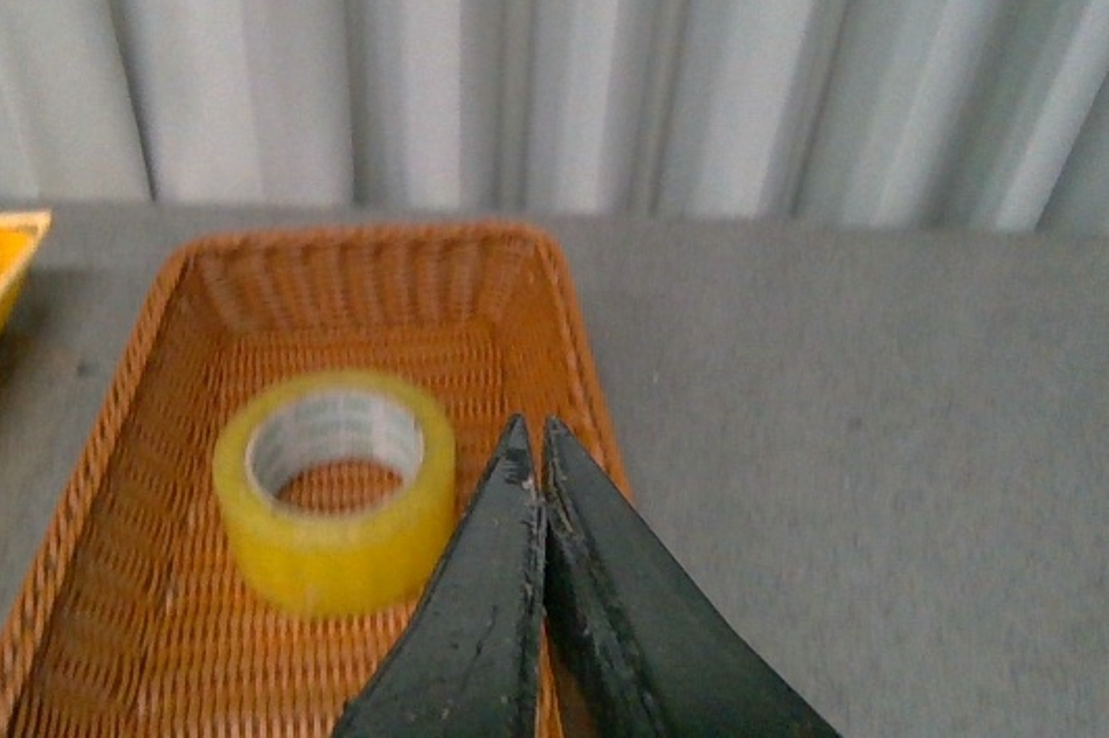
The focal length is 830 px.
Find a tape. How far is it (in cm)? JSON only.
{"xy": [315, 562], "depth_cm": 34.3}
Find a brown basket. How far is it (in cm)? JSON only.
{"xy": [136, 633], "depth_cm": 35.7}
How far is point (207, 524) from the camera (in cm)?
41.5
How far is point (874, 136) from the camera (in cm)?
66.0
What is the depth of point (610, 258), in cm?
64.6
